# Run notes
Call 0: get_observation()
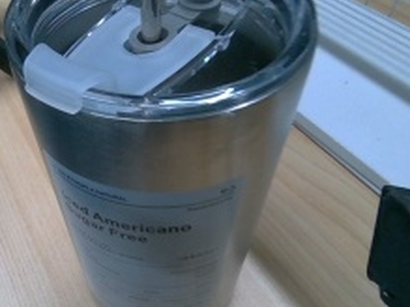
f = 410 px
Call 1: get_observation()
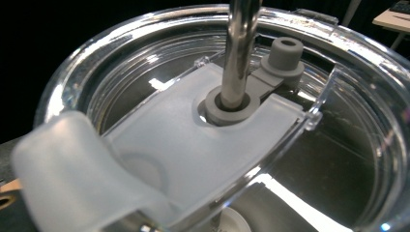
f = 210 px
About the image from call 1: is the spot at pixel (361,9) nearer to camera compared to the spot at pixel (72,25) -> no
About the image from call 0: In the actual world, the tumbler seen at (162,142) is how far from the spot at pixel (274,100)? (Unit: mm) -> 31
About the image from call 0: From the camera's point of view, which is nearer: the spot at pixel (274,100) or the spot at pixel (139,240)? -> spot at pixel (274,100)
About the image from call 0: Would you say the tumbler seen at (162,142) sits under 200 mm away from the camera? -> yes
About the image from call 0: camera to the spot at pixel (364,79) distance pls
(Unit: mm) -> 338
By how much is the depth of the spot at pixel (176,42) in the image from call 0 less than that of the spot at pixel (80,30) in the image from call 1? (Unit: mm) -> 963
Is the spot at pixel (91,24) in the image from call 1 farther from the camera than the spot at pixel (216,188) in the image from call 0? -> yes
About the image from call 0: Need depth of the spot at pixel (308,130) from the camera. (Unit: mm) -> 310
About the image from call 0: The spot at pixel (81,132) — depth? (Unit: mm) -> 100
